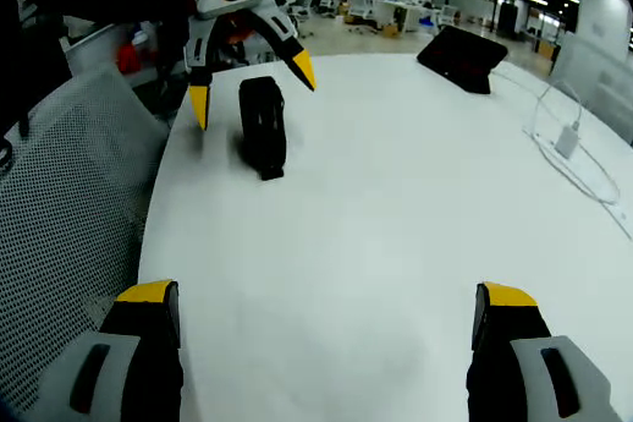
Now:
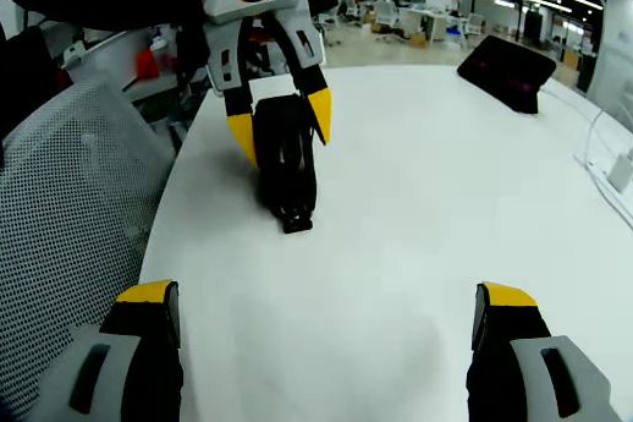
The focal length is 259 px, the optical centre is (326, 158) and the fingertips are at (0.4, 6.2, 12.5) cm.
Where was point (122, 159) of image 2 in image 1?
[123, 143]
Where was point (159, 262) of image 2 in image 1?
[155, 246]
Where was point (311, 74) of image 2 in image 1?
[289, 45]
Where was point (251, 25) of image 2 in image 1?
[229, 22]
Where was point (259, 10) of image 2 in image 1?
[236, 7]
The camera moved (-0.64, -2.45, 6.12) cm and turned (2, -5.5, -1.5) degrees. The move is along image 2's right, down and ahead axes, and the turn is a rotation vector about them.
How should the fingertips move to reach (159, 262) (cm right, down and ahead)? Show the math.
In image 1: (155, 246)
Lens distortion: too large to triangulate
Depth by eye: about 17.3 cm
Right of the camera: about -14.2 cm
Down from the camera: about 8.8 cm
Offset = (right, down, depth) - fingertips = (-14.2, 8.8, 17.3) - (0.4, 6.2, 12.5) = (-14.6, 2.6, 4.8) cm
Would the fingertips close on that exact spot? no
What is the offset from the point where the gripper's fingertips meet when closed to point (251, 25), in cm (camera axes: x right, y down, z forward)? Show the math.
In image 1: (229, 22)
Lens distortion: too large to triangulate
Depth by eye: about 19.6 cm
Right of the camera: about -6.5 cm
Down from the camera: about -11.5 cm
Offset = (right, down, depth) - fingertips = (-6.5, -11.5, 19.6) - (0.4, 6.2, 12.5) = (-6.9, -17.7, 7.1) cm
Would the fingertips close on that exact spot? no
